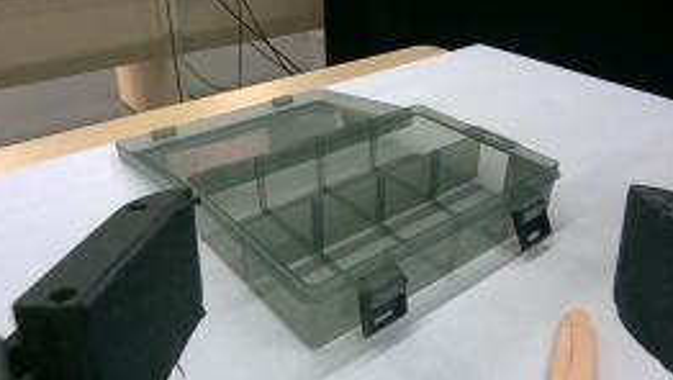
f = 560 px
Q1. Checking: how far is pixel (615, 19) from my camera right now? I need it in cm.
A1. Approximately 91.3 cm

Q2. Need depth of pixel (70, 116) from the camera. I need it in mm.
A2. Approximately 2008 mm

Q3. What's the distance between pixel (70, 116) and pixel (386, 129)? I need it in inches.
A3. Approximately 74.1 in

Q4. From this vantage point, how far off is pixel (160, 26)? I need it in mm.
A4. Approximately 1216 mm

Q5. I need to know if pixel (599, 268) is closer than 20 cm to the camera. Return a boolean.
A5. False

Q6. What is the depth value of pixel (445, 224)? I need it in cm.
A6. Approximately 28.6 cm

